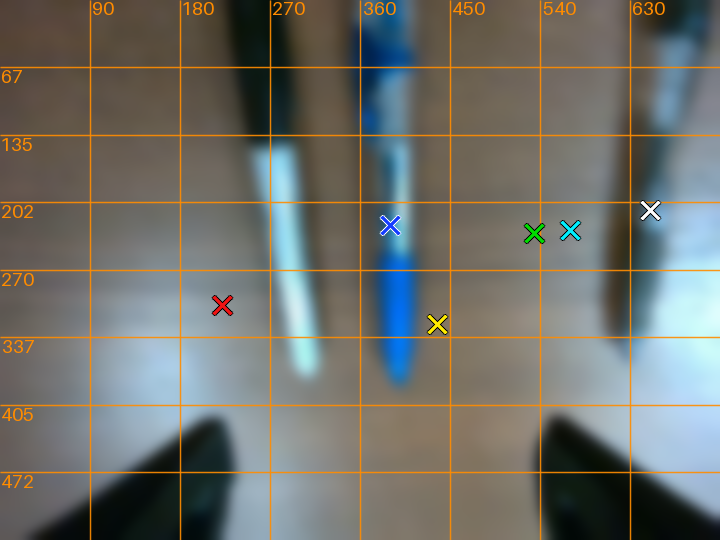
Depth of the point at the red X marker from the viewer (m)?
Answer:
0.177 m
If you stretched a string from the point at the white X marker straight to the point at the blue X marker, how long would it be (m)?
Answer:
0.082 m
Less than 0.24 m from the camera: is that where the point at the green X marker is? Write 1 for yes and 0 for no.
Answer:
1
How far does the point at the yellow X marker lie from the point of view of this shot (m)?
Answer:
0.178 m
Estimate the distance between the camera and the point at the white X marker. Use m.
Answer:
0.146 m
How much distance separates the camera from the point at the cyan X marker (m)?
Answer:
0.158 m
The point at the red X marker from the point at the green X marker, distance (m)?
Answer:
0.111 m
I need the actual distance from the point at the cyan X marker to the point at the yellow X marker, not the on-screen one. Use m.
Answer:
0.057 m
